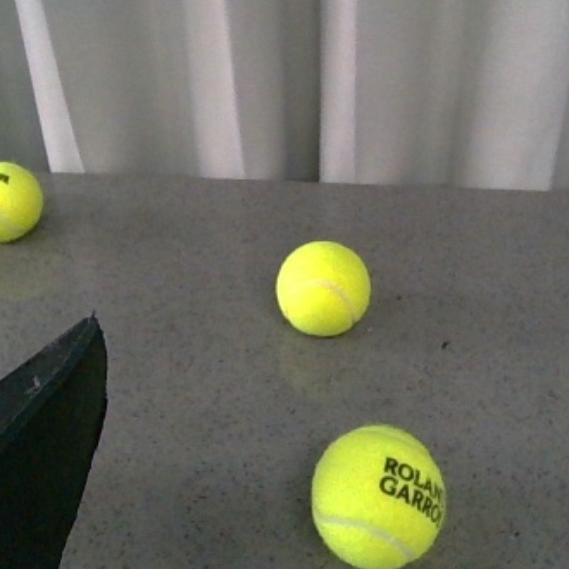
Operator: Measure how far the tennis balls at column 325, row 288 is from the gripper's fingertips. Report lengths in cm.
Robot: ~37.2 centimetres
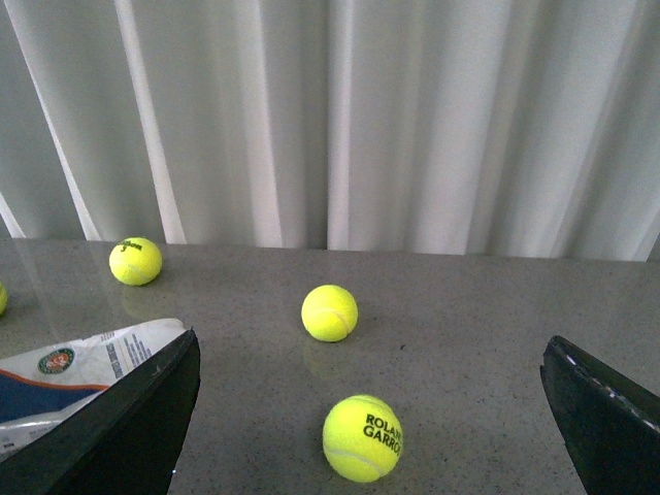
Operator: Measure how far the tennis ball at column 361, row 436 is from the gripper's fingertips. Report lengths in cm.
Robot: ~25.9 centimetres
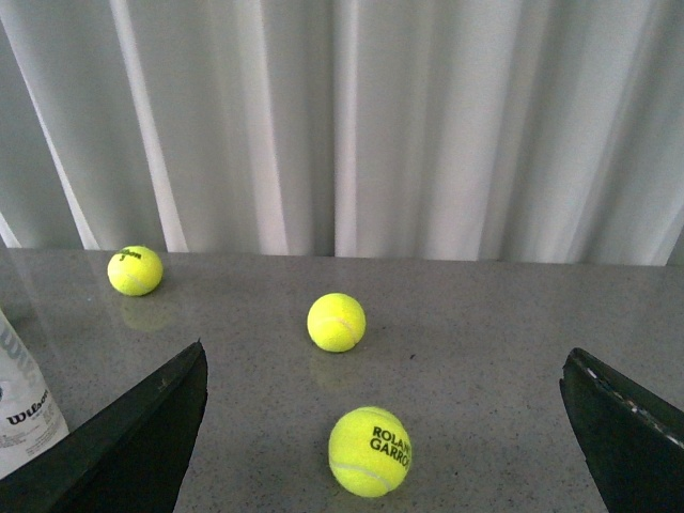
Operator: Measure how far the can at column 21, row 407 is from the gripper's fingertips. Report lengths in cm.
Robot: ~33.5 centimetres
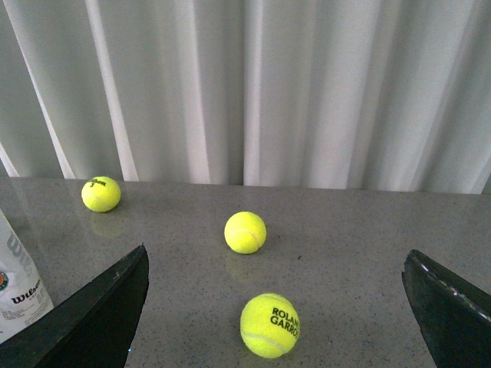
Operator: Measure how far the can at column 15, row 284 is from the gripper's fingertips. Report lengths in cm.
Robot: ~32.6 centimetres
